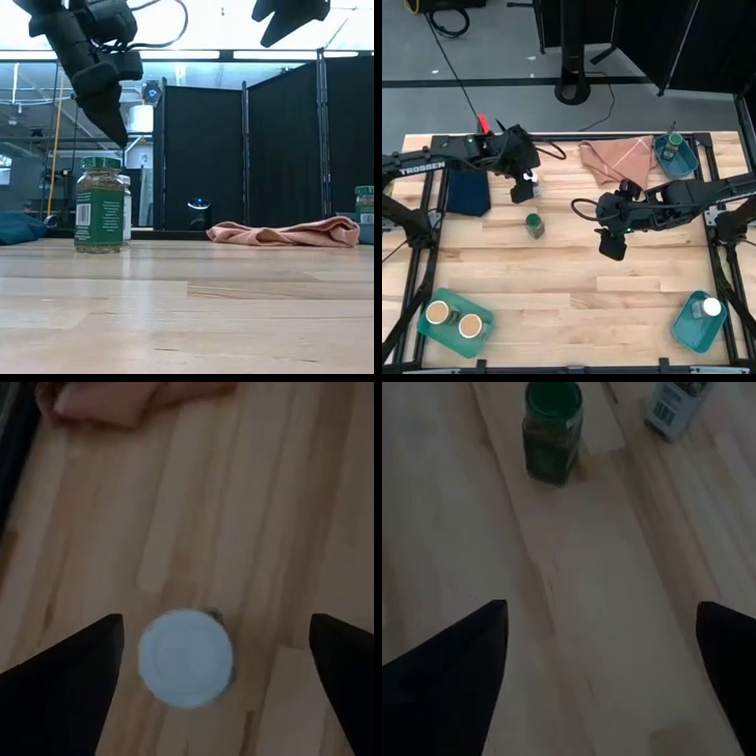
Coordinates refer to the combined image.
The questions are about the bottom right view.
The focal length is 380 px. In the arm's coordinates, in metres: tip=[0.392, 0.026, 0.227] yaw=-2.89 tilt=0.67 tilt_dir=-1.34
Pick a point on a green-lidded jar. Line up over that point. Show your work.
Green-lidded jar: at (552, 411)
Where the gripper would land: (581, 652)
Offset right in the image ≈ -0.025 m
Offset up in the image ≈ 0.172 m
Image right, in the arm's axes = (cos(yaw), sin(yaw)) = (cos(-2.89), sin(-2.89)) = (-0.969, -0.249)
Image up, in the arm's axes = (-sin(yaw), cos(yaw)) = (0.249, -0.969)
Move = offset right × image right + offset up × image up = -0.025 × (-0.969, -0.249) + 0.172 × (0.249, -0.969) = (0.067, -0.160) m
Target = tip + move = (0.392, 0.026) + (0.067, -0.160) = (0.459, -0.134) m
Length of the move = √(0.067² + (-0.160)²) = 0.173 m
Lined up already (within 0.02 m)? 0.173 ≥ 0.02, so no
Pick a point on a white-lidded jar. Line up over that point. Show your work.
White-lidded jar: at (686, 383)
Where the gripper would land: (581, 652)
Offset right in the image ≈ 0.091 m
Offset up in the image ≈ 0.226 m
Image right, in the arm's axes = (cos(yaw), sin(yaw)) = (cos(-2.89), sin(-2.89)) = (-0.969, -0.249)
Image up, in the arm's axes = (-sin(yaw), cos(yaw)) = (0.249, -0.969)
Move = offset right × image right + offset up × image up = 0.091 × (-0.969, -0.249) + 0.226 × (0.249, -0.969) = (-0.032, -0.242) m
Target = tip + move = (0.392, 0.026) + (-0.032, -0.242) = (0.360, -0.216) m
Length of the move = √((-0.032)² + (-0.242)²) = 0.244 m
Lined up already (within 0.02 m)? 0.244 ≥ 0.02, so no
